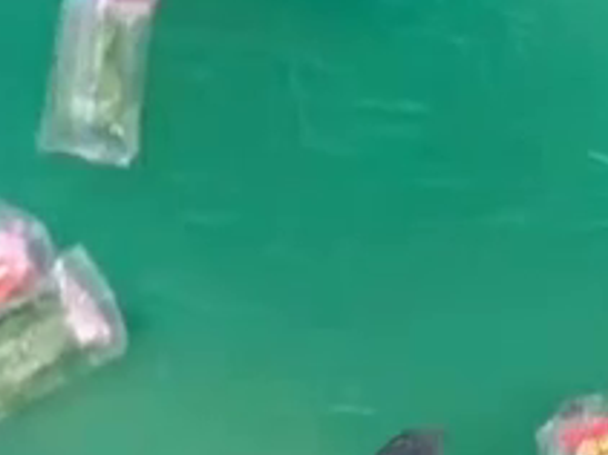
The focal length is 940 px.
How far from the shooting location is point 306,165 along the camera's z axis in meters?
0.32

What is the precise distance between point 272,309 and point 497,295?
0.07 m

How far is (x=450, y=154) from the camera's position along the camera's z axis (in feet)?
1.02

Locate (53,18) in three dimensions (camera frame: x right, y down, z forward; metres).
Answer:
(-0.085, -0.072, 0.364)

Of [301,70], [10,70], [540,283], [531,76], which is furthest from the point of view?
[10,70]

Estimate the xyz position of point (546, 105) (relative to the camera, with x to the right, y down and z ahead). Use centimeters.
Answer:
(8.0, -4.1, 30.6)

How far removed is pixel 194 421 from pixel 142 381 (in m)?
0.02

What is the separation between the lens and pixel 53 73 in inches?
14.07

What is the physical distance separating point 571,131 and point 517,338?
71 mm

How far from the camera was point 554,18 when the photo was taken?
31.4cm

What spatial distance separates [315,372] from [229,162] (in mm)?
78

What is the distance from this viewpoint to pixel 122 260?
330mm

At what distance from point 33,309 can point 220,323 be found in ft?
0.20

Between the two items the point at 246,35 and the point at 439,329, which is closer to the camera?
the point at 439,329

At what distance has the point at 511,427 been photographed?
28.0 cm

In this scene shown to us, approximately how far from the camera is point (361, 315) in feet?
0.99

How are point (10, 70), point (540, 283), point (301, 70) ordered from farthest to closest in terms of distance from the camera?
1. point (10, 70)
2. point (301, 70)
3. point (540, 283)

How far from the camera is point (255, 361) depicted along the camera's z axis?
1.011 ft

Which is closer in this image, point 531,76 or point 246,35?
point 531,76

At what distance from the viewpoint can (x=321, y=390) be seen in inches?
11.79

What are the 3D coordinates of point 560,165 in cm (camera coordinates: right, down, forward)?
(8.3, -2.1, 29.9)

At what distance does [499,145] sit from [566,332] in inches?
2.60

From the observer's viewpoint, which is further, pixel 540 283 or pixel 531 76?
pixel 531 76
